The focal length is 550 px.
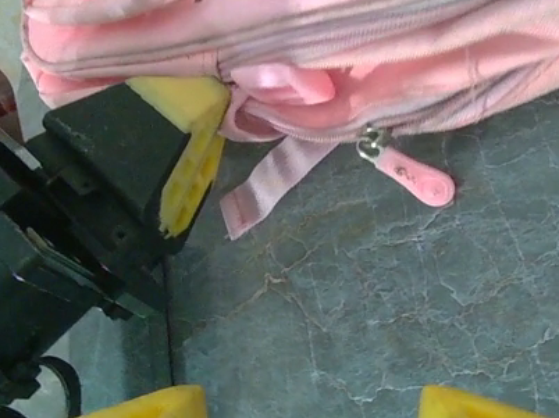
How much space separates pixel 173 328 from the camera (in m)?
0.324

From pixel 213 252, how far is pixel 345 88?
135 mm

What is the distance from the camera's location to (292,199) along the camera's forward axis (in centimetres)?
26.4

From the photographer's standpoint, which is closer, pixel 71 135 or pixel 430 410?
pixel 430 410

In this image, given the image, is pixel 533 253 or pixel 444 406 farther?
pixel 533 253

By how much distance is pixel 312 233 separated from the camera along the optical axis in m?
0.251

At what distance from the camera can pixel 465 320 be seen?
19.0cm

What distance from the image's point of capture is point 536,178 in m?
0.178

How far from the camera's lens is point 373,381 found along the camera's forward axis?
0.705ft

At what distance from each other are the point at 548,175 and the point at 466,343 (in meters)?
0.065

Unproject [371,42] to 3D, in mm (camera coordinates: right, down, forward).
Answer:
(31, -56, 180)

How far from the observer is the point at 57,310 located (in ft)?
0.655

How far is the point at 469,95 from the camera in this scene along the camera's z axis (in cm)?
18.0

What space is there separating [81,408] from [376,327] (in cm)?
19.7

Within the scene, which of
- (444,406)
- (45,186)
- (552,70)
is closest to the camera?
(444,406)

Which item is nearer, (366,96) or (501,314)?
(501,314)

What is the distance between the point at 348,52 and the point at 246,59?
0.044m

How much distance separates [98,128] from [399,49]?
11.3 cm

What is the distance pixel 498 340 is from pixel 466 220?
0.044 meters

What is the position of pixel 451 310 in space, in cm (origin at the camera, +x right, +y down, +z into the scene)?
(6.3, 3.7, 19.4)

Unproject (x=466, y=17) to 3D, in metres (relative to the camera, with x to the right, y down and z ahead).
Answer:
(0.056, -0.058, 0.159)

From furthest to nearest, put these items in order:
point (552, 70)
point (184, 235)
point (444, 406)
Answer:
point (184, 235)
point (552, 70)
point (444, 406)

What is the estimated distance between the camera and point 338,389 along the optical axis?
0.746 ft
